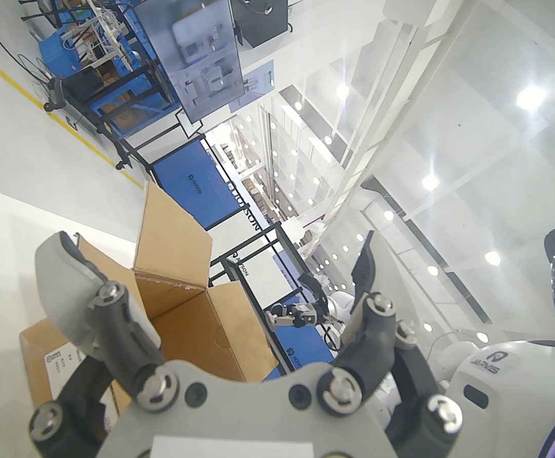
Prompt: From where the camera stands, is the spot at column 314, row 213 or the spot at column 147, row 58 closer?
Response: The spot at column 147, row 58 is nearer.

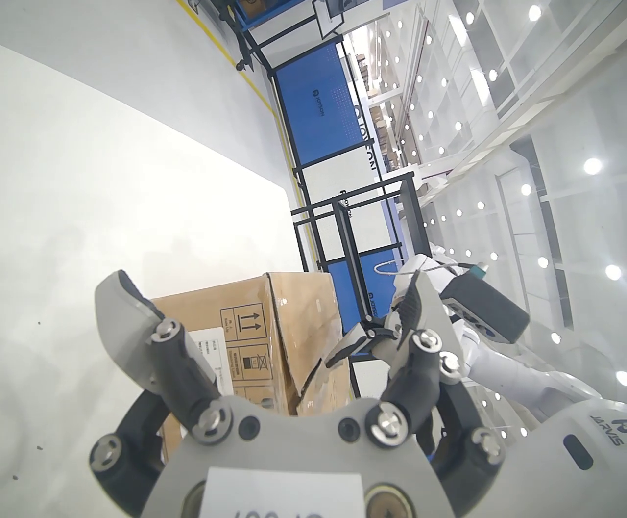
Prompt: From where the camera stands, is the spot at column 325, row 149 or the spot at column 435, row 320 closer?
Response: The spot at column 435, row 320 is nearer.

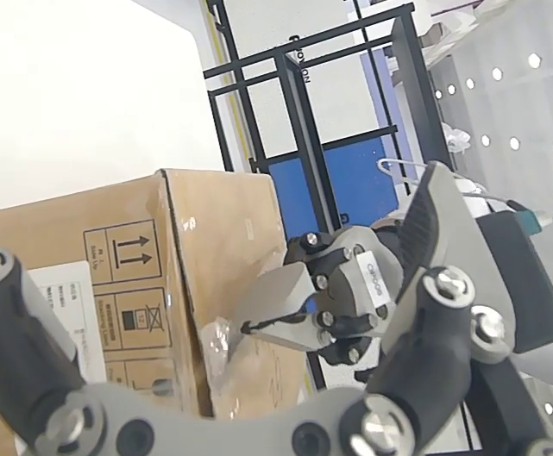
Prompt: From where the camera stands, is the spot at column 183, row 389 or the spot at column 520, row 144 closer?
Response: The spot at column 183, row 389 is nearer.

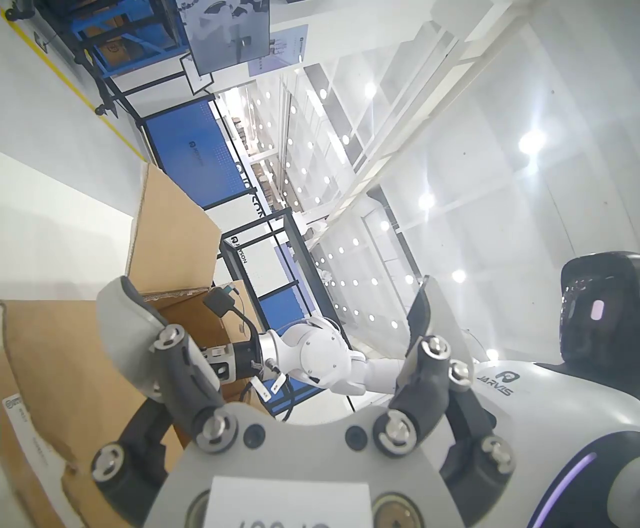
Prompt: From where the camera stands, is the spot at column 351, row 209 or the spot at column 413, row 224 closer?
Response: The spot at column 413, row 224 is nearer.

